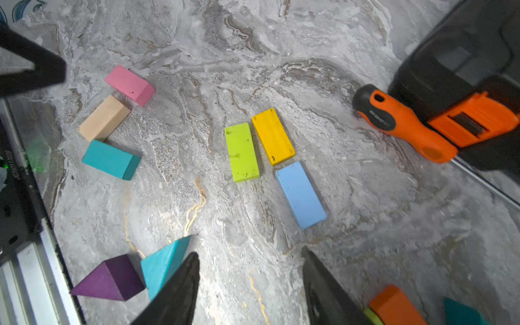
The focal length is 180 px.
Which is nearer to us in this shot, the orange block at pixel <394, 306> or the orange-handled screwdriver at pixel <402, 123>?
the orange block
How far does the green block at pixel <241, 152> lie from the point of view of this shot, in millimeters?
205 mm
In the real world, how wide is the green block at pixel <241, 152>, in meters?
0.029 m
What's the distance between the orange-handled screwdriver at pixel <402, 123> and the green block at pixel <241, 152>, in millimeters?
170 mm
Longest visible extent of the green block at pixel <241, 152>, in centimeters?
6.1 cm
